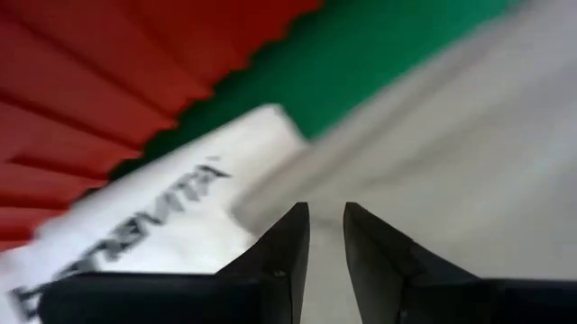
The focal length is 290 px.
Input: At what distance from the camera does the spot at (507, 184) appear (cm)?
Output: 18.1 cm
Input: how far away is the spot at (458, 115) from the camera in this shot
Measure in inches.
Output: 7.7 in
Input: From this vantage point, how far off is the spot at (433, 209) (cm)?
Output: 18.7 cm
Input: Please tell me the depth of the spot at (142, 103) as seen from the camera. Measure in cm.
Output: 16.9 cm
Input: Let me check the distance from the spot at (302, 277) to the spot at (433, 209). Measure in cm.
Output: 13.6 cm
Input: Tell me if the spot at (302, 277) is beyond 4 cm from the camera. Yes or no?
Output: Yes
